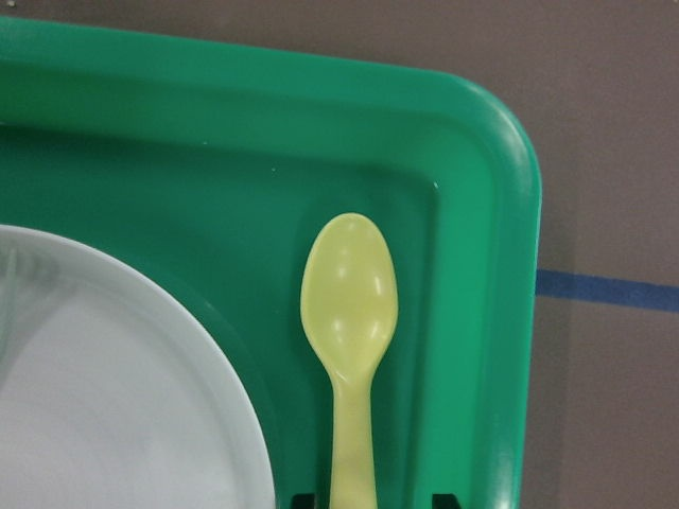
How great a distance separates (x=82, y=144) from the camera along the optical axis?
0.177 m

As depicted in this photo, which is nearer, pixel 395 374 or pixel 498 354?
pixel 498 354

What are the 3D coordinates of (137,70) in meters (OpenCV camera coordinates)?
(-0.061, -0.056, 0.149)

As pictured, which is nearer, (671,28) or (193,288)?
(193,288)

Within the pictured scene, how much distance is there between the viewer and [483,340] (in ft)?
0.503

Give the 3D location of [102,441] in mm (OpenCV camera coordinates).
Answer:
(-79, 62, 164)

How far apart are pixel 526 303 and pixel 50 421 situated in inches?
6.28

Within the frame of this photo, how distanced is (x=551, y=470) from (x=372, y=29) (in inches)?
7.03

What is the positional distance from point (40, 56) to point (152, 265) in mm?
73

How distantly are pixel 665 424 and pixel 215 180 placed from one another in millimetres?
192

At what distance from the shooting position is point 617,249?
19.0 centimetres

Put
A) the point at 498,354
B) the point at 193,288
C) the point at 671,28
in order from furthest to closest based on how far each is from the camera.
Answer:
1. the point at 671,28
2. the point at 193,288
3. the point at 498,354

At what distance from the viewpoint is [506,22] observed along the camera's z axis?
19.2 centimetres

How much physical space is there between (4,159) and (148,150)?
5.0 centimetres

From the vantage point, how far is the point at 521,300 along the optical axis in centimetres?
15.2

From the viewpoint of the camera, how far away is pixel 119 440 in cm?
16.4

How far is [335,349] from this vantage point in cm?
16.4

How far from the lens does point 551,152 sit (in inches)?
7.50

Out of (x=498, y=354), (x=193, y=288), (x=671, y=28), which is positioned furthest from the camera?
(x=671, y=28)

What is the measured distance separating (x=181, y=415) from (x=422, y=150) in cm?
12.2

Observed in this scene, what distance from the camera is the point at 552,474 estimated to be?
0.596 feet

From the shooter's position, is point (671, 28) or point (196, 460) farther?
point (671, 28)

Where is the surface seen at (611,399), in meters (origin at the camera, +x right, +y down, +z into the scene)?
(0.103, 0.054, 0.185)
